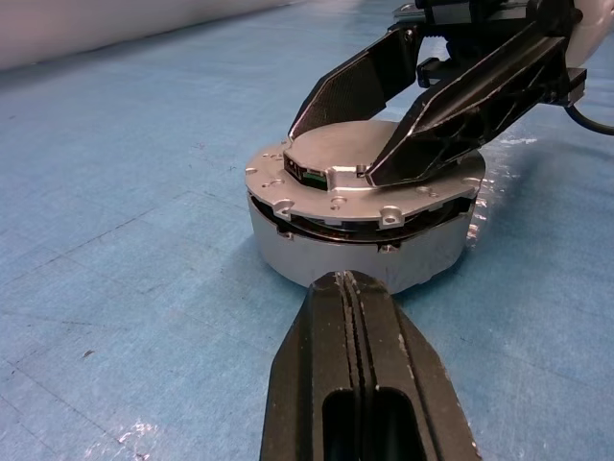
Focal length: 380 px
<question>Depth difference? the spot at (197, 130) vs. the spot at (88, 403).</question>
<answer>About 17.3 cm.</answer>
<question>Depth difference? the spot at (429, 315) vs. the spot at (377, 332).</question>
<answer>About 6.9 cm.</answer>
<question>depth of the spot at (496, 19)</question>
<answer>About 14.3 cm.</answer>
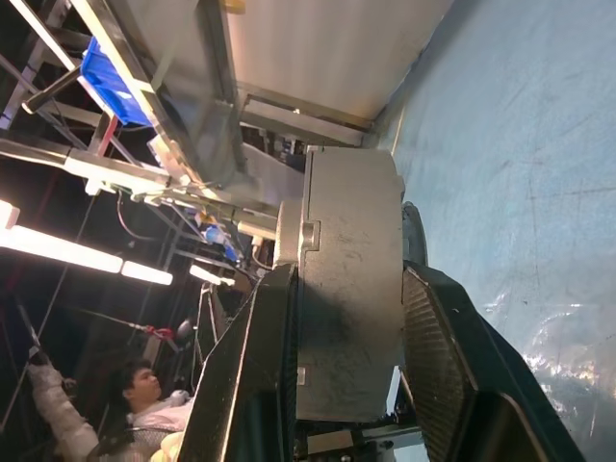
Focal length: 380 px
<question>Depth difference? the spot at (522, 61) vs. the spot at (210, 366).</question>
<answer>About 27.7 cm.</answer>
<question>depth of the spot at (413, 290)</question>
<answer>About 8.4 cm.</answer>
